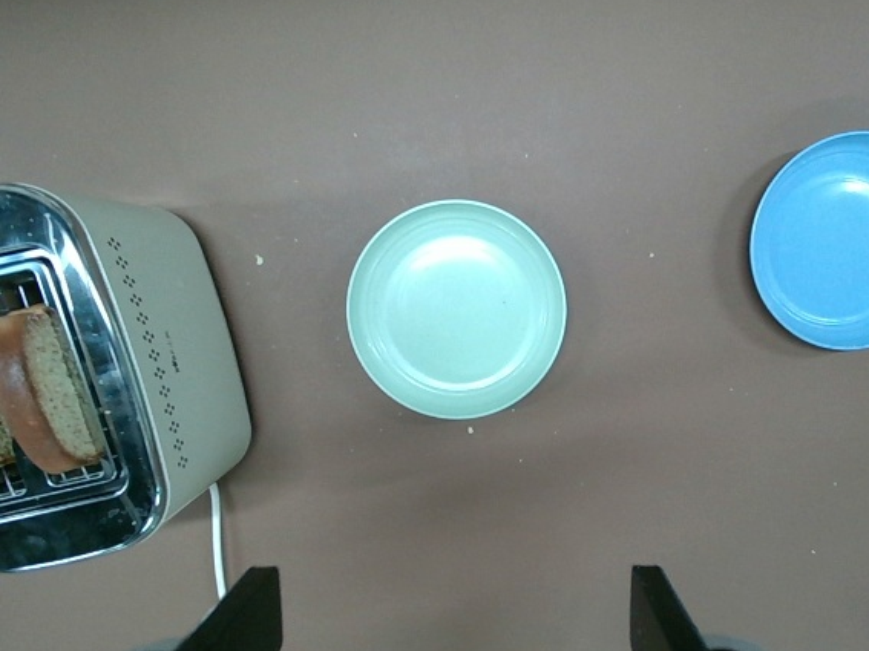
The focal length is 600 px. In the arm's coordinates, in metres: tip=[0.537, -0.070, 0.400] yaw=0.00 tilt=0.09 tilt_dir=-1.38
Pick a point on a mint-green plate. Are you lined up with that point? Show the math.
Mint-green plate: at (454, 293)
Going straight down, the gripper lands at: (476, 345)
Error right in the image ≈ -0.020 m
Error up in the image ≈ 0.049 m
Image right, in the arm's axes = (cos(yaw), sin(yaw)) = (cos(0.00), sin(0.00)) = (1.000, 0.000)
Image up, in the arm's axes = (-sin(yaw), cos(yaw)) = (0.000, 1.000)
Move = error right * image right + error up * image up = -0.020 * (1.000, 0.000) + 0.049 * (0.000, 1.000) = (-0.020, 0.049) m
Target = tip + move = (0.537, -0.070) + (-0.020, 0.049) = (0.517, -0.021) m
Length of the move = sqrt((-0.020)^2 + 0.049^2) = 0.053 m
Lined up (within 0.02 m)? 0.053 >= 0.02, so no
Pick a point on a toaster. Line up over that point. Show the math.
Toaster: at (120, 271)
Going straight down, the gripper lands at: (476, 345)
Error right in the image ≈ -0.236 m
Error up in the image ≈ 0.080 m
Image right, in the arm's axes = (cos(yaw), sin(yaw)) = (cos(0.00), sin(0.00)) = (1.000, 0.000)
Image up, in the arm's axes = (-sin(yaw), cos(yaw)) = (0.000, 1.000)
Move = error right * image right + error up * image up = -0.236 * (1.000, 0.000) + 0.080 * (0.000, 1.000) = (-0.236, 0.080) m
Target = tip + move = (0.537, -0.070) + (-0.236, 0.080) = (0.301, 0.010) m
Length of the move = sqrt((-0.236)^2 + 0.080^2) = 0.249 m
Lined up already (within 0.02 m)? 0.249 >= 0.02, so no
